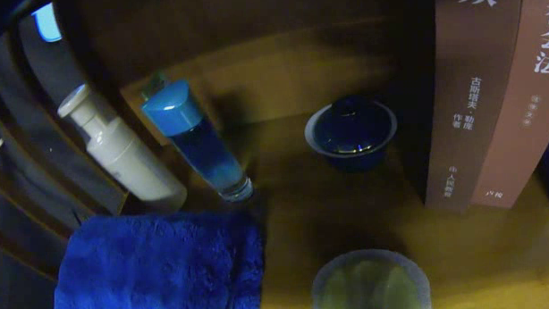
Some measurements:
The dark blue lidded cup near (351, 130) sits 22.4cm from the camera.
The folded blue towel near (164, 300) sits 15.8cm from the camera.
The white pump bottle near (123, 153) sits 24.6cm from the camera.
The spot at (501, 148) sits 13.4cm from the camera.
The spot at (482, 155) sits 14.1cm from the camera.
